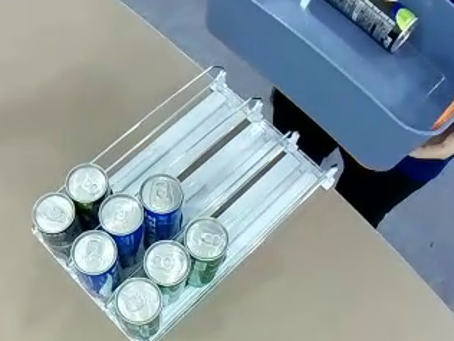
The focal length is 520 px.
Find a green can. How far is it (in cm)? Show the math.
Position in the image: (206, 235)
Opposite edges: (188, 252), (226, 252)
Span in pixels = 226 - 188 = 38 px
Physical span ≈ 4.2 cm
Depth = focal length × physical span / span in pixels = 520 × 4.2 / 38 = 57.5 cm
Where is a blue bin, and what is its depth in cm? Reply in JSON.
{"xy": [355, 91], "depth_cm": 42.7}
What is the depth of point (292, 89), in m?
0.509
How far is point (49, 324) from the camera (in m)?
0.689
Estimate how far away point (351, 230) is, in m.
0.728
